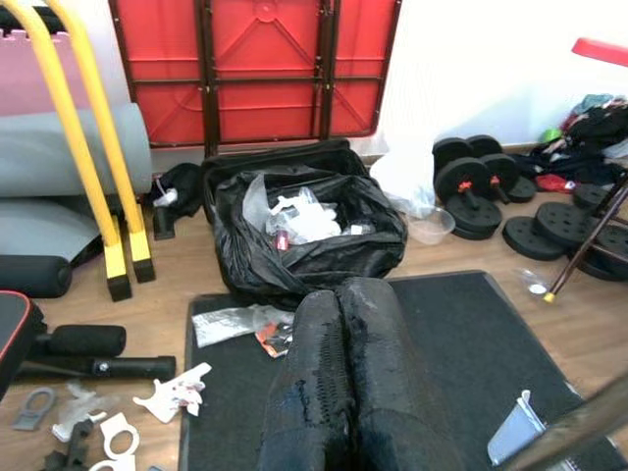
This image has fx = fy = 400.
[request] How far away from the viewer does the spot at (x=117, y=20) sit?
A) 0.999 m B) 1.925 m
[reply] A) 0.999 m
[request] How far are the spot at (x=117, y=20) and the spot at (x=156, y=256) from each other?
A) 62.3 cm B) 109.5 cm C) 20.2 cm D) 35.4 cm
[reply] A) 62.3 cm
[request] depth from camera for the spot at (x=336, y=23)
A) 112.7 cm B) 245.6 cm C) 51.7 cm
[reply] A) 112.7 cm
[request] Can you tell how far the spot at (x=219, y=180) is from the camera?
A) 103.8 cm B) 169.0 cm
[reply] A) 103.8 cm
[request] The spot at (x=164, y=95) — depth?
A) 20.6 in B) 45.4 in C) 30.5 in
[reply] B) 45.4 in
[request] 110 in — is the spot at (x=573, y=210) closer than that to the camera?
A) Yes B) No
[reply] A) Yes
